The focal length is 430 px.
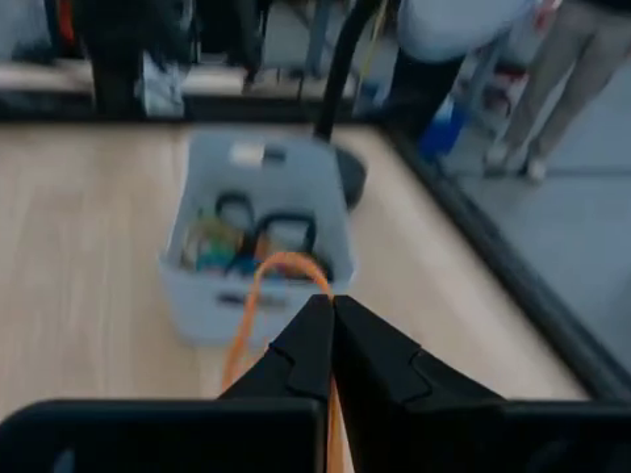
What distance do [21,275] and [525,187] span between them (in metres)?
2.53

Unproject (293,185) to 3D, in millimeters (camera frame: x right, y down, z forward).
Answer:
(-24, -53, 447)

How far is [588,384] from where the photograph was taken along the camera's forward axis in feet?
1.17

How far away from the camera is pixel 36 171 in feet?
1.41

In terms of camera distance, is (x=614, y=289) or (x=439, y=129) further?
(x=439, y=129)

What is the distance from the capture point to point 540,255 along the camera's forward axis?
1.98 metres

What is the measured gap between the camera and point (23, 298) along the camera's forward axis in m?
0.32

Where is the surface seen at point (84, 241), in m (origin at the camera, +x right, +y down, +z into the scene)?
(-0.211, 0.004, 0.372)

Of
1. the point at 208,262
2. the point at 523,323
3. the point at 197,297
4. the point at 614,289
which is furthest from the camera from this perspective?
the point at 614,289

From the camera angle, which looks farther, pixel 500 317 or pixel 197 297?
pixel 500 317

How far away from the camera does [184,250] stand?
38.1 centimetres

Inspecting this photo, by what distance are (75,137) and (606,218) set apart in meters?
2.59

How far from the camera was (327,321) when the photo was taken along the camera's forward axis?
3.45 inches

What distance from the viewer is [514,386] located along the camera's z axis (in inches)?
13.90

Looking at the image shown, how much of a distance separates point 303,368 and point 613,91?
5019 millimetres

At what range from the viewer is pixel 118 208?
414mm

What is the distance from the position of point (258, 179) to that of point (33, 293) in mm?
228

